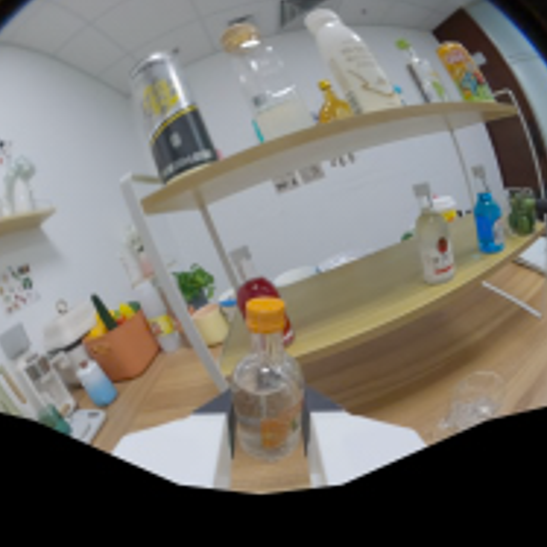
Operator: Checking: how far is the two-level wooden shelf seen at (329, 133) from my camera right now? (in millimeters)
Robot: I'd say 164 millimeters.
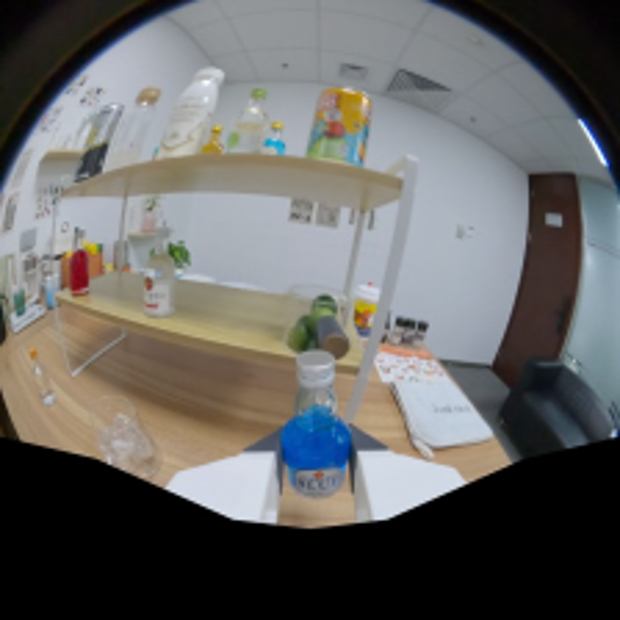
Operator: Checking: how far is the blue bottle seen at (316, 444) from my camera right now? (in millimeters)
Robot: I'd say 97 millimeters.
